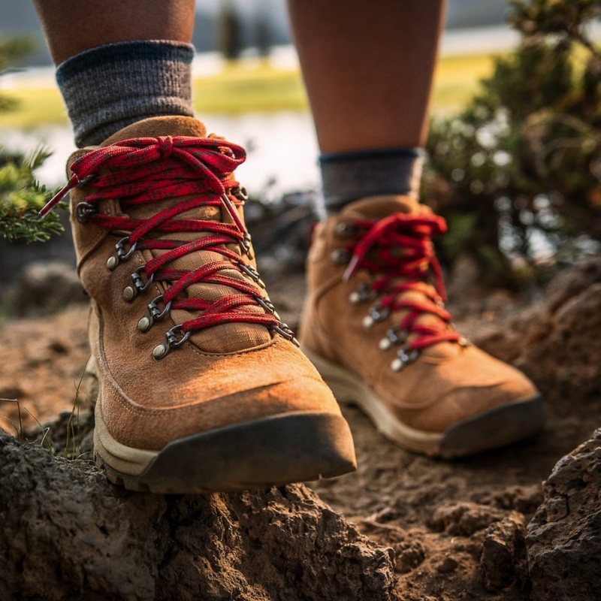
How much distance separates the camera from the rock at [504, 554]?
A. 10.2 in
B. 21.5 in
B
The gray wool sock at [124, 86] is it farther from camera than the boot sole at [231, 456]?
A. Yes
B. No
A
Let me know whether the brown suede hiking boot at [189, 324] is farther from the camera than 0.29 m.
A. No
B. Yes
B
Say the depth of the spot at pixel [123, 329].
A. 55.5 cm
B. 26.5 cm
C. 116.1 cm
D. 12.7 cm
A
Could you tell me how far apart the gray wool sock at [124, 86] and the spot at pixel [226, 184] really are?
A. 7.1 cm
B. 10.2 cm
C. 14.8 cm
A
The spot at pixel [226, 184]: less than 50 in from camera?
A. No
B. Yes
B
